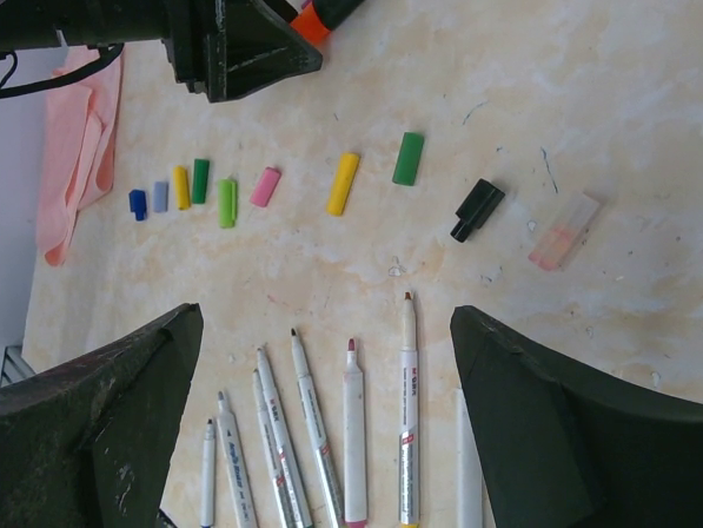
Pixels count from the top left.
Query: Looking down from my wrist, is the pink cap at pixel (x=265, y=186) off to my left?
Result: Yes.
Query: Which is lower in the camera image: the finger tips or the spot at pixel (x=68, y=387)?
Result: The spot at pixel (x=68, y=387).
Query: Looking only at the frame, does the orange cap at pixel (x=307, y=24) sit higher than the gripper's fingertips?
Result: Yes.
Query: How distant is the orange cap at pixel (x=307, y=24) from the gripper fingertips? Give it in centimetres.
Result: 25
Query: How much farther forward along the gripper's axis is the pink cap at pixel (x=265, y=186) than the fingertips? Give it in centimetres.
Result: 18
